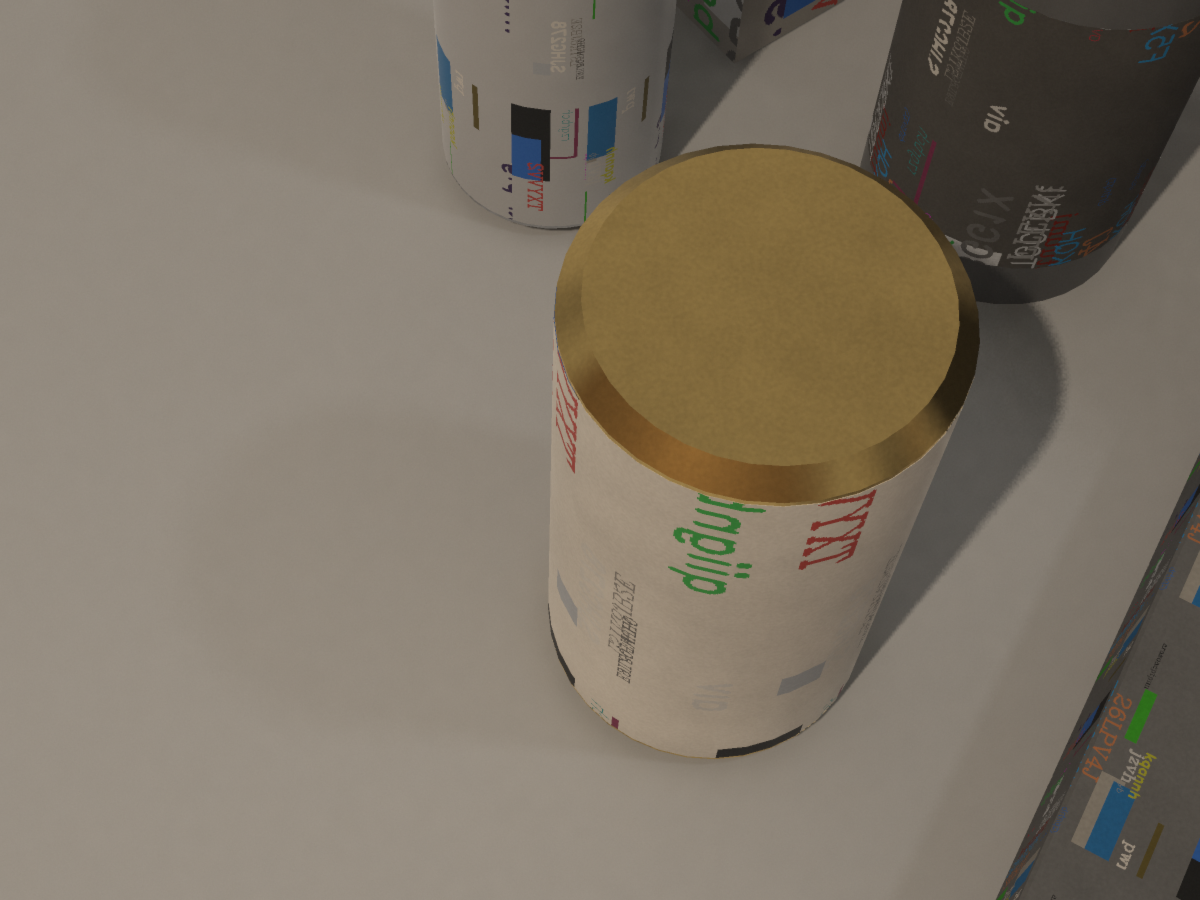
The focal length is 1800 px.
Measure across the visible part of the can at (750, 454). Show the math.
Physical size ~ 6.5 cm
Edges: (553, 372), (913, 523)
Apparent size = sqrt((913 - 553)**2 + (523 - 372)**2) = 390 px
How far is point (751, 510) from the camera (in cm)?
26.5
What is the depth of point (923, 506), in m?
0.40
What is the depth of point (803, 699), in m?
0.34
